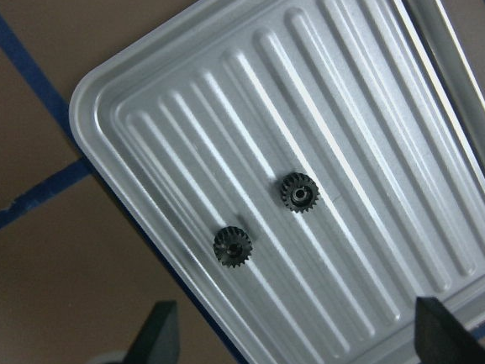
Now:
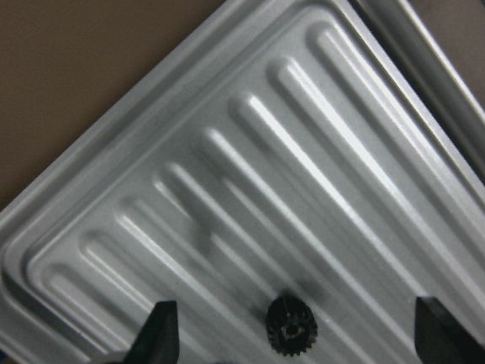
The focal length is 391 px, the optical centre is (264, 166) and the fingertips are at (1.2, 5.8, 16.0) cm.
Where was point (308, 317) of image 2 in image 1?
[313, 185]
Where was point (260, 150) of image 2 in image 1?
[301, 53]
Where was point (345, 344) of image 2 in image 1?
[334, 219]
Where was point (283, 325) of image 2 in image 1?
[295, 188]
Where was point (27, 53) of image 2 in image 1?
out of view
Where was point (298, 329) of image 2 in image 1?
[304, 194]
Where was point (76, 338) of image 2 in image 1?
[139, 172]
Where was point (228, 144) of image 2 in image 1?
[279, 43]
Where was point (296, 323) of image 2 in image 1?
[303, 188]
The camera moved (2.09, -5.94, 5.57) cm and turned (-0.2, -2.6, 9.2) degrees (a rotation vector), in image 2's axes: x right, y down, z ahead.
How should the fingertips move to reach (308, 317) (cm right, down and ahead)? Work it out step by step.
Same point in image 1: (313, 185)
Lens distortion: small
Corrected for the turn = (313, 185) rotated by (0.2, 2.6, -9.2) degrees = (333, 174)
Disparity in y = 174 − 317 = -143 px
Pixels from centre = 174 − 166 = 8 px
Depth = (focal length × move down − pixels from centre × move ahead) / disparity = (391 × (-5.94) − 8 × 5.57) / (-143) = (-2322.54 − 44.56) / (-143) = -2367.1 / (-143) = 16.6 cm
Right of the camera = (x − centre x) × depth / focal length = (308 − 264) × 16.6 / 391 = 1.9 cm
Down from the camera = (y − centre y) × depth / focal length = (317 − 166) × 16.6 / 391 = 6.4 cm
Offset = (right, down, depth) − fingertips = (1.9, 6.4, 16.6) − (1.2, 5.8, 16.0) = (0.7, 0.6, 0.6) cm
Between the fingers? yes
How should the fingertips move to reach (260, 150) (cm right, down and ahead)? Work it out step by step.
Same point in image 1: (301, 53)
Lens distortion: small
Corrected for the turn = (301, 53) rotated by (0.2, 2.6, -9.2) degrees = (300, 45)
Disparity in y = 45 − 150 = -105 px
Pixels from centre = 45 − 166 = -121 px
Depth = (focal length × move down − pixels from centre × move ahead) / disparity = (391 × (-5.94) − (-121) × 5.57) / (-105) = (-2322.54 − (-673.97)) / (-105) = -1648.57 / (-105) = 15.7 cm
Right of the camera = (x − centre x) × depth / focal length = (260 − 264) × 15.7 / 391 = -0.2 cm
Down from the camera = (y − centre y) × depth / focal length = (150 − 166) × 15.7 / 391 = -0.6 cm
Offset = (right, down, depth) − fingertips = (-0.2, -0.6, 15.7) − (1.2, 5.8, 16.0) = (-1.4, -6.4, -0.3) cm
Between the fingers? no
